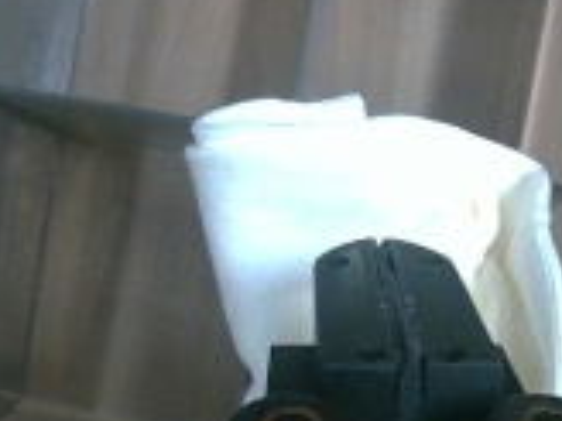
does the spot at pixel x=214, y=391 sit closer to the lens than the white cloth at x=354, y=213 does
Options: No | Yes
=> No
